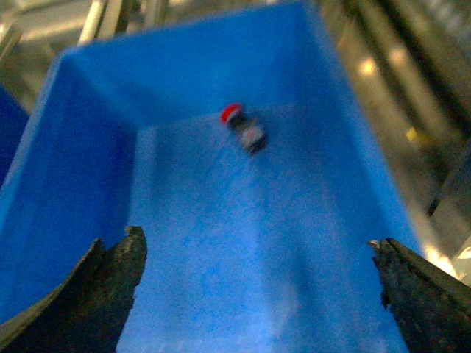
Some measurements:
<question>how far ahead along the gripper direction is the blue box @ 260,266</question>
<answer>Roughly 17.5 cm ahead of the tips.</answer>
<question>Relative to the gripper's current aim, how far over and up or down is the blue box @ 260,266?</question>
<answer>Adjust 2.1 cm to the right and 19.4 cm down.</answer>
